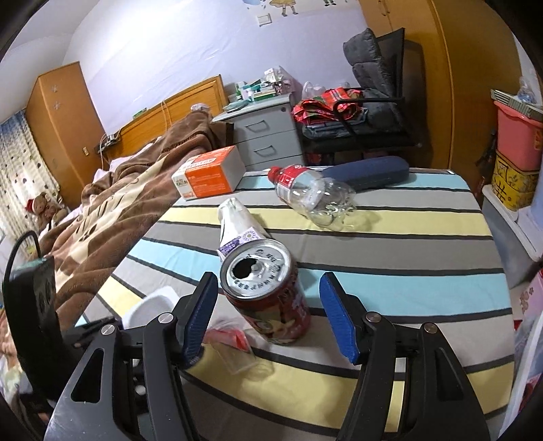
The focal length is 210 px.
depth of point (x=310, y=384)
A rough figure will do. approximately 12 cm
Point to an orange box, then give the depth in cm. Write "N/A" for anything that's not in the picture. (x=210, y=176), 37 cm
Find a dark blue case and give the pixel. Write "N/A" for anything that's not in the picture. (x=367, y=171)
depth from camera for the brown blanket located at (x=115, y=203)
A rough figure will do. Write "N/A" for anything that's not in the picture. approximately 69 cm
